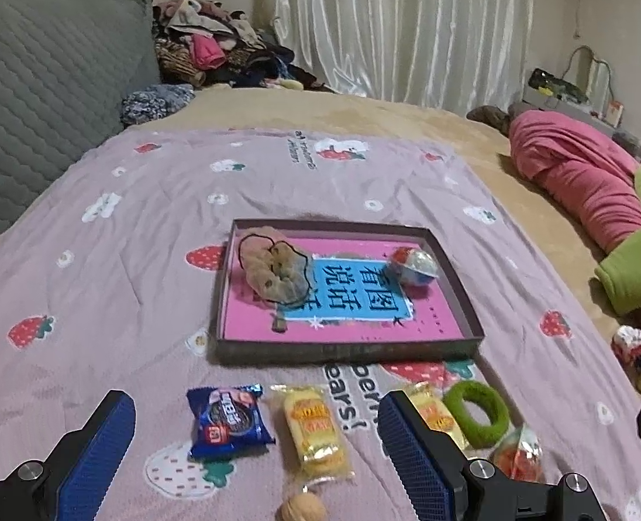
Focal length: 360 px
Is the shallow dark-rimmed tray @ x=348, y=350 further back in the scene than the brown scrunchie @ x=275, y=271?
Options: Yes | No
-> No
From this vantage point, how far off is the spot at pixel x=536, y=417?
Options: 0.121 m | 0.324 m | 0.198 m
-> 0.324 m
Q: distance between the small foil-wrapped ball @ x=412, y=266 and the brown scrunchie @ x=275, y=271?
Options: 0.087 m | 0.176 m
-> 0.176 m
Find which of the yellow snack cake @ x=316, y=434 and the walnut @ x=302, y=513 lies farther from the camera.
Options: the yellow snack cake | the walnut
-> the yellow snack cake
